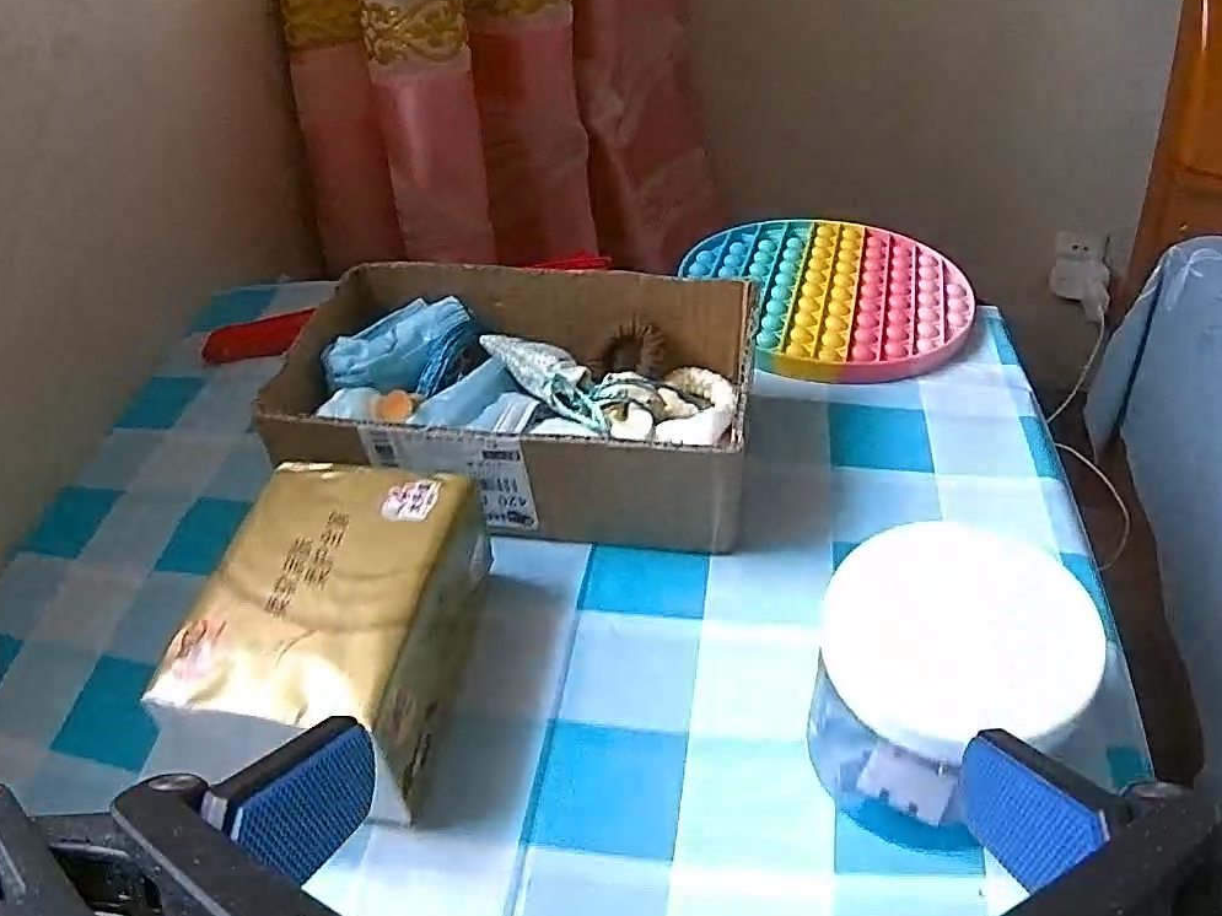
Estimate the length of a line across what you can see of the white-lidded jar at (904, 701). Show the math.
Actual span ≈ 11.7 cm
Opposite edges: (825, 786), (1045, 551)
Span in pixels = sqrt((1045 - 825)^2 + (786 - 551)^2) = 322 px
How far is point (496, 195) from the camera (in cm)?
73.1
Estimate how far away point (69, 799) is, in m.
0.31
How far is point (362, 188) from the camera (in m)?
0.71
